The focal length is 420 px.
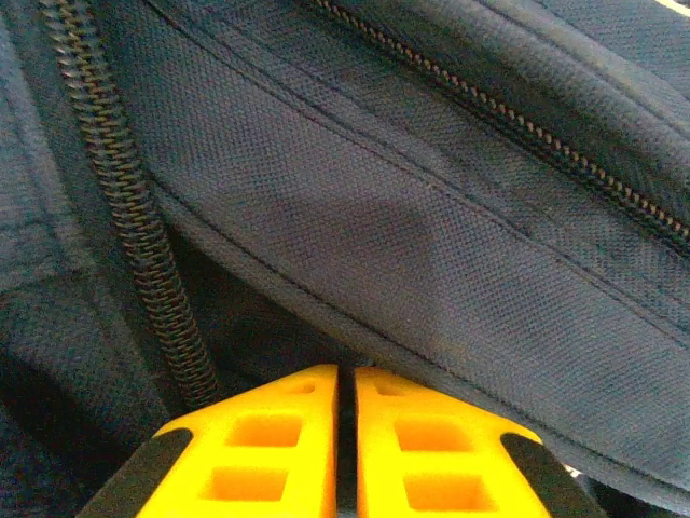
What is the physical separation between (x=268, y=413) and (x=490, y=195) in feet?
0.175

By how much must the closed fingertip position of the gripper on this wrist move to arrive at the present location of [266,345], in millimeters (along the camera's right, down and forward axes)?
(-18, -9, 1)

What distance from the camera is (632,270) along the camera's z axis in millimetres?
78

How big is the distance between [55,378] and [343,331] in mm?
52

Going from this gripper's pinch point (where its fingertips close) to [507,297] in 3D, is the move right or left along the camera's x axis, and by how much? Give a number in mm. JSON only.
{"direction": "right", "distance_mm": 29}

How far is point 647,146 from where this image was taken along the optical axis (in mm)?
67

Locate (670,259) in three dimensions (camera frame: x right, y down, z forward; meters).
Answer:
(0.059, 0.000, 0.076)

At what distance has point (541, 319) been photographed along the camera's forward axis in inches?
3.02

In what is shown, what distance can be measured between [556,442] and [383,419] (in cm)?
3.6

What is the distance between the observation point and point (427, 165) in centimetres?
7.5

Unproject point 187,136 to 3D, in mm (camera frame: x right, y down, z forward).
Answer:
(-28, -22, 76)

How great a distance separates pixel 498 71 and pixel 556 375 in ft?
0.179

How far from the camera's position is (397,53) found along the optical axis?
0.239 feet

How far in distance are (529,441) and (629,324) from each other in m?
0.035

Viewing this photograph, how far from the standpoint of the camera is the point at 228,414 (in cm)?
6.8

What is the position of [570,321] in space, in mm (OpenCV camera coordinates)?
(42, 12, 77)

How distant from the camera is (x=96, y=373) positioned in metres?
0.077

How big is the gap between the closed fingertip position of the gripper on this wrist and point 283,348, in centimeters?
1.7

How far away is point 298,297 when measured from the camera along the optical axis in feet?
0.258

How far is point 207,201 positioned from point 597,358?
0.078 metres

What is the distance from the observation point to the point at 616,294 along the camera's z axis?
0.078 metres
